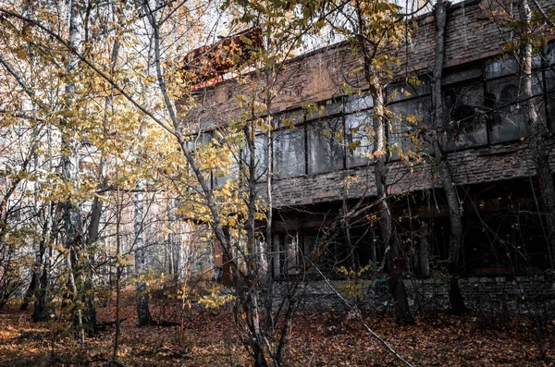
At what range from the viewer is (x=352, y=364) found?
23.2 feet

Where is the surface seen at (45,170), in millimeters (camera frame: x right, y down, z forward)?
(-4572, -256, 9203)

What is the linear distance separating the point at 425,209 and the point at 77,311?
30.1 feet

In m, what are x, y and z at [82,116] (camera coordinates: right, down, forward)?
(-3.28, -1.12, 7.87)

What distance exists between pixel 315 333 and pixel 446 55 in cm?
756

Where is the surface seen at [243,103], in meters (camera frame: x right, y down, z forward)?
(-0.42, -0.98, 5.75)

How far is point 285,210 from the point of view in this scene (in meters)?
14.6

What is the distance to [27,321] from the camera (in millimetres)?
13539

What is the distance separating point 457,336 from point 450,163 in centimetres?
462

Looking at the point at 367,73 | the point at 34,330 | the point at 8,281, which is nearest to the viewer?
the point at 367,73

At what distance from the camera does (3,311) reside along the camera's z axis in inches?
643

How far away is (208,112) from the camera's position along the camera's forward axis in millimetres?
14977

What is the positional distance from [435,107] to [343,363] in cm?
679

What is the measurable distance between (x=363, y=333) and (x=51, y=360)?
5.92 metres

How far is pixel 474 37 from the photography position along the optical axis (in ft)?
37.5

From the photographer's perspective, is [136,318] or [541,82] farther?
[136,318]

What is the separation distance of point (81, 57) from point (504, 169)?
959cm

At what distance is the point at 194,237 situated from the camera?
895cm

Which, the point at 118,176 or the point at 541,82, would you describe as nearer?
the point at 118,176

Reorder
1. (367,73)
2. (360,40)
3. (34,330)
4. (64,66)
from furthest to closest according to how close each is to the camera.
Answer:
1. (34,330)
2. (64,66)
3. (367,73)
4. (360,40)

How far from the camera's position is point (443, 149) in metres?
11.8

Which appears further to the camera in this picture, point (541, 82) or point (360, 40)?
point (541, 82)

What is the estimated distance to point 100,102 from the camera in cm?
998
